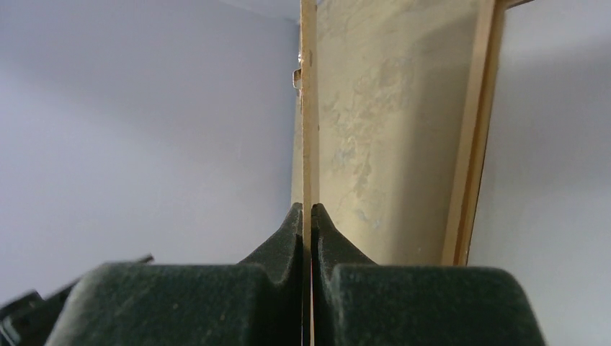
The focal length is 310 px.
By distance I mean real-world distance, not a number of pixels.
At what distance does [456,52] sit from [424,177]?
143mm

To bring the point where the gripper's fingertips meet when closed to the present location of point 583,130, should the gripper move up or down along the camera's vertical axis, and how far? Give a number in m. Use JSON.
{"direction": "up", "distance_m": 0.051}

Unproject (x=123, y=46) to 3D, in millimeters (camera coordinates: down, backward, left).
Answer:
(-273, -642, 390)

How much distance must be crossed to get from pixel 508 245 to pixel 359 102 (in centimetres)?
31.2

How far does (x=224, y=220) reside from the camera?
0.721 meters

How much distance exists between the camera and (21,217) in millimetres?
566

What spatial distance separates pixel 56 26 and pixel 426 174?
72.6 centimetres

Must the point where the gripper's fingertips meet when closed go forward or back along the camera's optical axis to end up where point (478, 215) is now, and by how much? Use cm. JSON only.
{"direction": "forward", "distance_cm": 15.6}

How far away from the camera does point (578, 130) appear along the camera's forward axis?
23.5 centimetres

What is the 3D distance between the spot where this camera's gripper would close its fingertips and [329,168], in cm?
43.5

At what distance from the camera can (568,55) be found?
245 mm

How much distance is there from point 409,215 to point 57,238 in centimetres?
64.0

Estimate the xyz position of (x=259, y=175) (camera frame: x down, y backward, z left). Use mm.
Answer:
(-7, -760, 125)

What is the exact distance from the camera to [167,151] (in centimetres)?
67.4

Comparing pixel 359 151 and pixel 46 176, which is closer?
pixel 359 151

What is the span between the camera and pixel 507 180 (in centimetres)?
28.1

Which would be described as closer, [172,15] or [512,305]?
[512,305]

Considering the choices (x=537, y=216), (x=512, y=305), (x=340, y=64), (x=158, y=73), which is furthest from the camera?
(x=158, y=73)

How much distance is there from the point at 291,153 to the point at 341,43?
30.7 cm

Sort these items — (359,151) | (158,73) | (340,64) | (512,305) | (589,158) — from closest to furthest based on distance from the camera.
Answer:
(512,305) → (589,158) → (359,151) → (340,64) → (158,73)

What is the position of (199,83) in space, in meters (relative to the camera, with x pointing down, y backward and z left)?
(-0.215, -0.705, 0.254)

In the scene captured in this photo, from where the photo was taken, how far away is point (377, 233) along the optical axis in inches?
17.56

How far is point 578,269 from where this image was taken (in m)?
0.230

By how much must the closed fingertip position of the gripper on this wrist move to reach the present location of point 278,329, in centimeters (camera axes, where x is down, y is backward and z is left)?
(1.2, 9.4, 0.4)

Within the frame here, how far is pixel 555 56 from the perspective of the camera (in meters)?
0.254

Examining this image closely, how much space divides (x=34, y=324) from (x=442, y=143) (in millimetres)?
444
